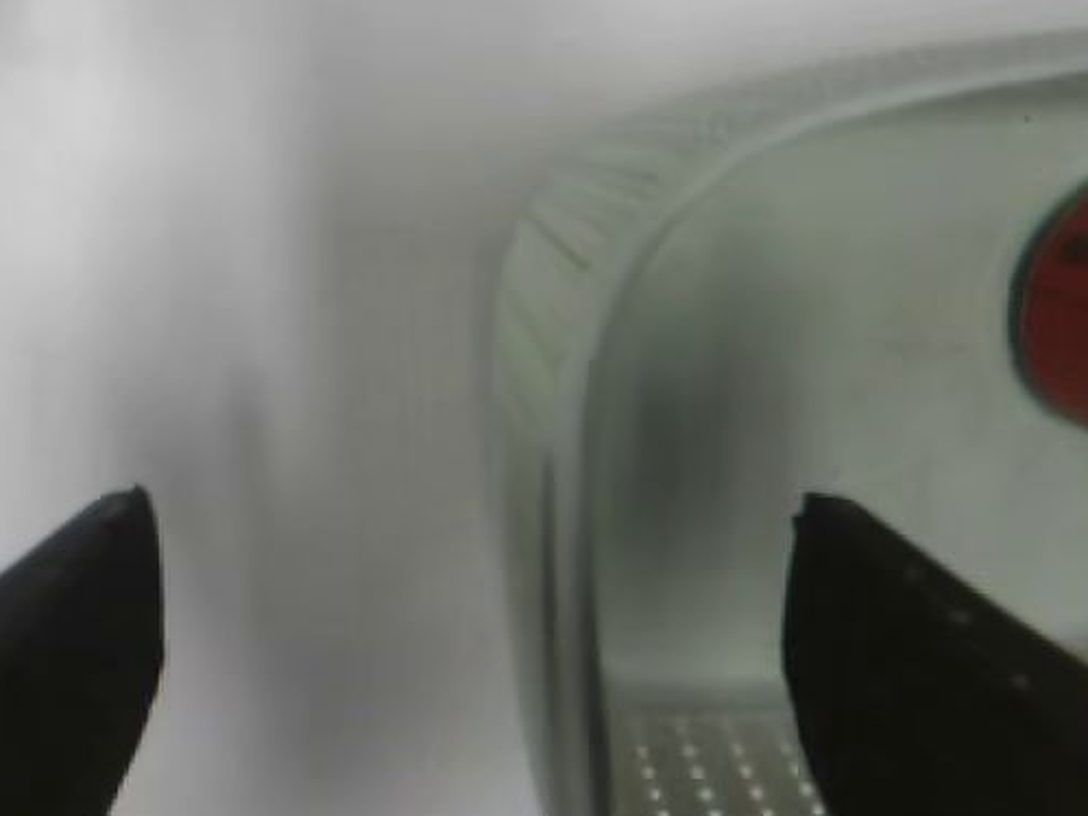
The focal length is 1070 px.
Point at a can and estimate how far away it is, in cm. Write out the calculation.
Pixel: (1086, 313)
Edges: (1077, 186), (1077, 424)
Span in pixels = 424 - 186 = 238 px
Physical span ≈ 4.4 cm
Distance = focal length * physical span / span in pixels = 1070 * 4.4 / 238 = 19.8 cm
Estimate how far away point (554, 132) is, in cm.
18.7
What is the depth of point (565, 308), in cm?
19.2
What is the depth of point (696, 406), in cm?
19.8
